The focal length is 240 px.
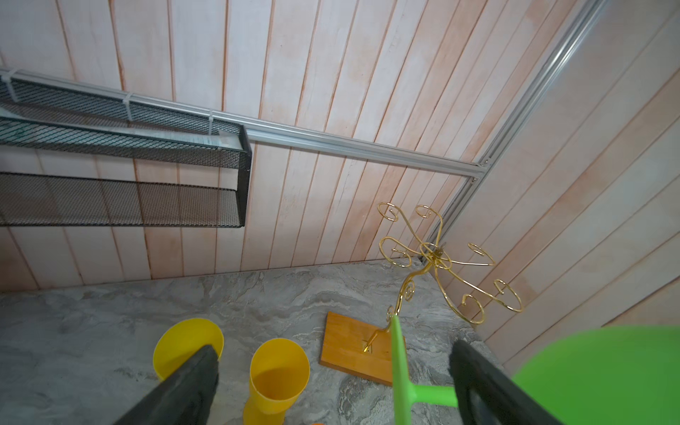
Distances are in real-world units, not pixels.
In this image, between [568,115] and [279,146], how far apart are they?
0.74m

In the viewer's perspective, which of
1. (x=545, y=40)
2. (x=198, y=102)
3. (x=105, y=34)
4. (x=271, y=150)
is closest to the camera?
(x=105, y=34)

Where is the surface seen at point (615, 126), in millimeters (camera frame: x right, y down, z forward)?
(653, -200, 550)

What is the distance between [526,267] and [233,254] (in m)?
0.83

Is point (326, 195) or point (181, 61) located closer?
point (181, 61)

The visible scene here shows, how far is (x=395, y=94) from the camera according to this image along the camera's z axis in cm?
55.2

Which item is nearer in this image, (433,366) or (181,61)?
(181,61)

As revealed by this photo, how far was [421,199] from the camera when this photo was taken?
2.636 feet

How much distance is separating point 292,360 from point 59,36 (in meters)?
0.54

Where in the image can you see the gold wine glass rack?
(434, 258)

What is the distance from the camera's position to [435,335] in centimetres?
69.0

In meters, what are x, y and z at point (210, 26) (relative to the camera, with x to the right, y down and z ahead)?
(-0.189, -0.279, 0.368)

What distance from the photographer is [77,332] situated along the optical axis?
438 millimetres

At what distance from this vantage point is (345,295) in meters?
0.70

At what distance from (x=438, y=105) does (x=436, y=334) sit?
592 mm

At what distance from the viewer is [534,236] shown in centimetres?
67.9

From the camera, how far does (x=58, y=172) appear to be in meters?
0.39

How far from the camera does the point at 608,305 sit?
21.89 inches
